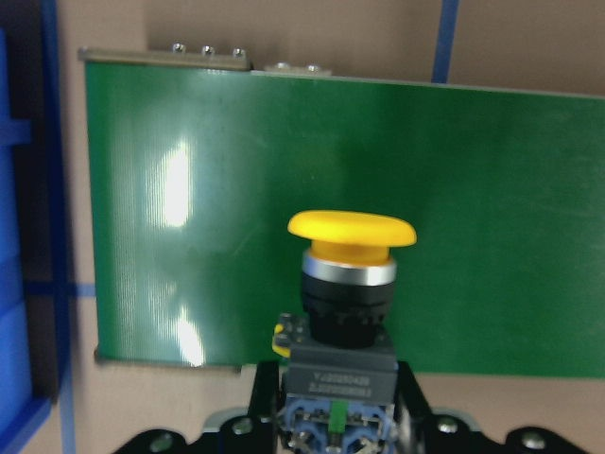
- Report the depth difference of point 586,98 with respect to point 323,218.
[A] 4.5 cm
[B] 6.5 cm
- B
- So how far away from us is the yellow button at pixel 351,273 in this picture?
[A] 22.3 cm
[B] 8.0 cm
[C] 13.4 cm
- C
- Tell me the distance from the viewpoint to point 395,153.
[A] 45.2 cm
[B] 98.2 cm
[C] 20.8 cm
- C
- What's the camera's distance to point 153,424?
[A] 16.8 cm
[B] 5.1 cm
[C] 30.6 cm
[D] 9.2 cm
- C
